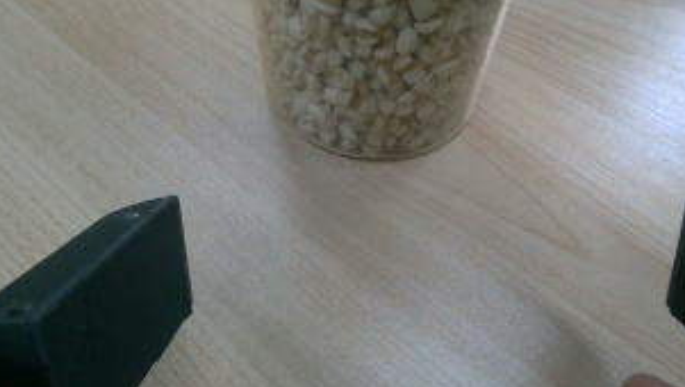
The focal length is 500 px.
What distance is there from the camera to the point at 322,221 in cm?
13.7

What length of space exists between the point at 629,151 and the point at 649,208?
0.070 ft

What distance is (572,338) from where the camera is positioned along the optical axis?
0.389 feet

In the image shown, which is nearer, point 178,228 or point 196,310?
point 178,228

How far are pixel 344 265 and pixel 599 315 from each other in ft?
0.22

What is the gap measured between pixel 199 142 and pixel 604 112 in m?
0.13

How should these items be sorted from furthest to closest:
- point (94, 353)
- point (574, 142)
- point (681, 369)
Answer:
point (574, 142)
point (681, 369)
point (94, 353)

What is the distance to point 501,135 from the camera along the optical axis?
15.4cm

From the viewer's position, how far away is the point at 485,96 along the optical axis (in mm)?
163

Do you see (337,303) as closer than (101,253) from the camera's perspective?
No

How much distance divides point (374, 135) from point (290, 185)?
0.092 ft

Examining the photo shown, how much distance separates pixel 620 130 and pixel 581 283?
0.06 meters

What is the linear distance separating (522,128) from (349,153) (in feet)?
0.19

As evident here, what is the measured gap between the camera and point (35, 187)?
14.2 centimetres

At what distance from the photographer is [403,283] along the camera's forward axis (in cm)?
12.7

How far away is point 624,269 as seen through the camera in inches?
5.05

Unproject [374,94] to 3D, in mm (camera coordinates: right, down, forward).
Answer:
(8, -25, 126)

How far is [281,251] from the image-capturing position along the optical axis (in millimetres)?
132

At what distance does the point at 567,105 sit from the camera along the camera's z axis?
0.16 metres

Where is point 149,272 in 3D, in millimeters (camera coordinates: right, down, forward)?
(-30, 12, 80)

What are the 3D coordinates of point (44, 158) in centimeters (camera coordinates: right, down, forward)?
(-8.5, -1.0, 14.8)

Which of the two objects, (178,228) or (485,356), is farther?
(485,356)

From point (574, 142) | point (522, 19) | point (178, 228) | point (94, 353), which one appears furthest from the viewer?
point (522, 19)
